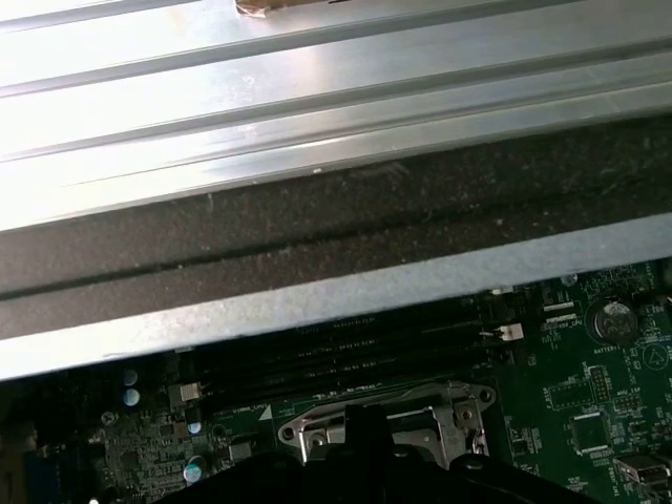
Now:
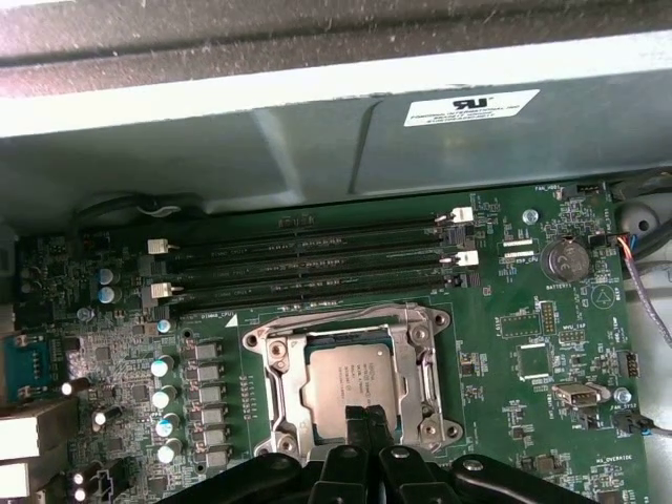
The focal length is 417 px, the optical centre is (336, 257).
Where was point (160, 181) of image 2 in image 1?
hidden
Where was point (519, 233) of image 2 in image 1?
[559, 296]
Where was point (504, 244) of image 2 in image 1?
[544, 308]
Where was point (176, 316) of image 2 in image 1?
[207, 414]
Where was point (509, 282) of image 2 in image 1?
[555, 349]
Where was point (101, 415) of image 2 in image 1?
out of view
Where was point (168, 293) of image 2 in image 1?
[198, 394]
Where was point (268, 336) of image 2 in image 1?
[305, 428]
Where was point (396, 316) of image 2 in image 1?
[439, 396]
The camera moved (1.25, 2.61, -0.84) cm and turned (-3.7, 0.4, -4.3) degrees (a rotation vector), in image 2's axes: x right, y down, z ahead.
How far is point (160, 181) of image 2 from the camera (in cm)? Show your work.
Same point in image 1: hidden, so can't triangulate
Depth by eye ≈ 15.7 cm
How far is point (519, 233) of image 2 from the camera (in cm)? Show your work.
Same point in image 1: (559, 296)
Lens distortion: small
Corrected for the turn = (559, 296) rotated by (3.7, -0.4, 4.3) degrees = (552, 285)
Shift in y = 285 - 233 = 52 px
Pixels from centre = 285 - 257 = 28 px
Depth = (focal length · move down - pixels from centre · move ahead) / shift = (417 · 2.61 - 28 · (-0.84)) / 52 = (1088.37 - (-23.52)) / 52 = 1111.89 / 52 = 21.4 cm
